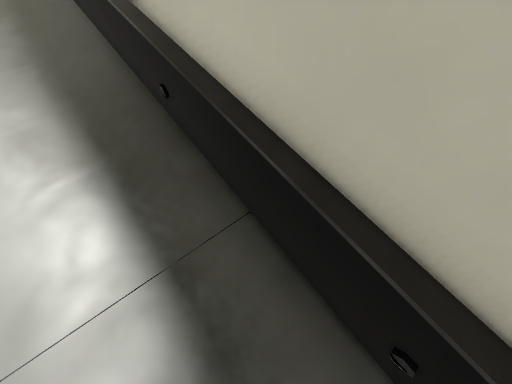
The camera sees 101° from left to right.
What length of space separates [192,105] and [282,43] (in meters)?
0.107

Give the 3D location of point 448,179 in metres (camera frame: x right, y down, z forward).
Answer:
(0.068, -0.004, 0.075)

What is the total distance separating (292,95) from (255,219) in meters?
0.122

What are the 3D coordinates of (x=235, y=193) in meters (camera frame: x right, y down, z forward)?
(-0.021, 0.002, 0.215)

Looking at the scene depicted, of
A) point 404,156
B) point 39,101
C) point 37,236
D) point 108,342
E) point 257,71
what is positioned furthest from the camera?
point 39,101

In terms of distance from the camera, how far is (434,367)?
102mm

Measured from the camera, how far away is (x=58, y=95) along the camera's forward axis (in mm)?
272

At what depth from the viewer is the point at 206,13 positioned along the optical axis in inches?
5.33

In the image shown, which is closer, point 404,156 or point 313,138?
point 404,156

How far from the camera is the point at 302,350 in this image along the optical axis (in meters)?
0.154

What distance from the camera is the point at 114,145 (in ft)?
0.778

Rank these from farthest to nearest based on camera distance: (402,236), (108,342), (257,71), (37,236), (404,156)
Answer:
1. (37,236)
2. (108,342)
3. (257,71)
4. (402,236)
5. (404,156)

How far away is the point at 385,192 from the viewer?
0.098 m

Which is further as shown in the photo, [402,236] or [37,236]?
[37,236]

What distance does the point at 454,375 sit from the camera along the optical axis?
0.094m

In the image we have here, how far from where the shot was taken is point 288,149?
0.133 m

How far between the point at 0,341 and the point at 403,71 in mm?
273

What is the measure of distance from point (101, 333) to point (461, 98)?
0.230m

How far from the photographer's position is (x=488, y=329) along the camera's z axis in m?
0.089

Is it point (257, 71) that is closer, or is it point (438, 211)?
point (438, 211)

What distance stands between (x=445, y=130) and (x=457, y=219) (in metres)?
0.035

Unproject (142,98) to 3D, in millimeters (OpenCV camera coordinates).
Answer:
(-152, -125, 282)

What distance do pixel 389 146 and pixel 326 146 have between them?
0.105 ft
